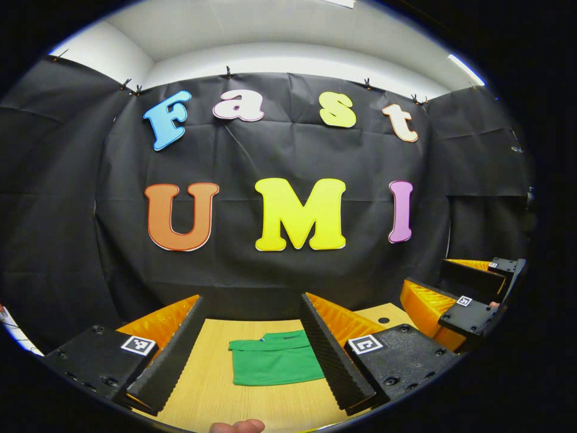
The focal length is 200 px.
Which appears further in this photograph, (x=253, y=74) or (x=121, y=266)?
(x=253, y=74)

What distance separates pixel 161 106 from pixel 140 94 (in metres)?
0.23

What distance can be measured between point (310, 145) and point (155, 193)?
0.66 metres

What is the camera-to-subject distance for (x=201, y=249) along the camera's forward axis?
635 millimetres

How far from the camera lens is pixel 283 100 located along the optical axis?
75.5cm

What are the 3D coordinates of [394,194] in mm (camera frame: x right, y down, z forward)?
(454, -104, 723)

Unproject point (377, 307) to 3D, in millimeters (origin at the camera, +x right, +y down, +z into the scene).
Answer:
(426, 460, 724)

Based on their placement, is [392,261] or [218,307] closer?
[218,307]

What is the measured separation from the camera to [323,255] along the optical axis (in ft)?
2.29

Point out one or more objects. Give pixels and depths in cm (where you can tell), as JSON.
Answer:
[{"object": "wooden table", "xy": [210, 385]}, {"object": "green shirt", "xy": [276, 361], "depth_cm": 39.8}]

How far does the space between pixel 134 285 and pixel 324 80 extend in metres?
1.48

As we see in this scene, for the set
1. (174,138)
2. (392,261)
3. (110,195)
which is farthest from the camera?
(392,261)

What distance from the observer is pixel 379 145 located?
783mm

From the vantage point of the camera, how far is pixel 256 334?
544 mm

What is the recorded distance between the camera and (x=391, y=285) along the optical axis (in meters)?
0.73

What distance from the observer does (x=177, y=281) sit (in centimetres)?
59.7

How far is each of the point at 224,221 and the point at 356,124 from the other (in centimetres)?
79.6

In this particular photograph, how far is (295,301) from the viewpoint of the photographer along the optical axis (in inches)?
26.66
